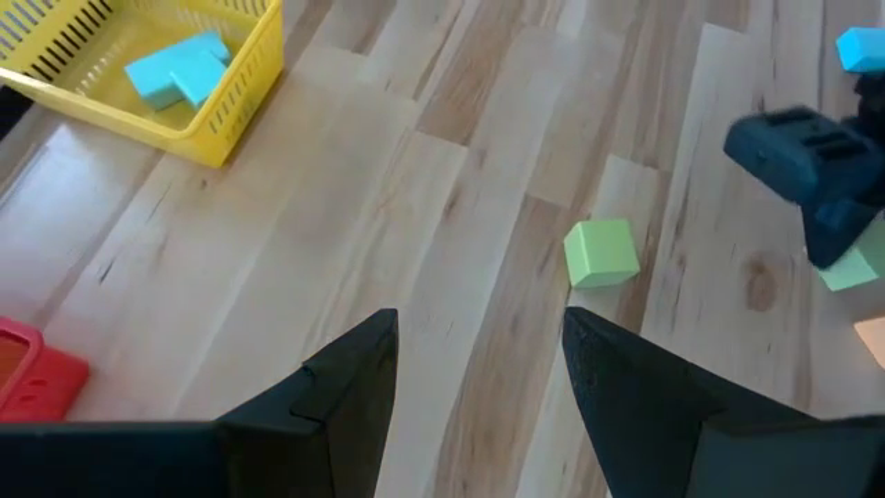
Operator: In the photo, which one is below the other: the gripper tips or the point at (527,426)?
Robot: the point at (527,426)
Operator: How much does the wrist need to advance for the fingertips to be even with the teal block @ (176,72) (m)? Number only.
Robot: 0.201
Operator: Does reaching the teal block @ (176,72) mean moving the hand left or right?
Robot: left
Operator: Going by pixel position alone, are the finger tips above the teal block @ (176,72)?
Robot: no
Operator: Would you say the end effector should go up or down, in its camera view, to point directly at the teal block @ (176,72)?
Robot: up
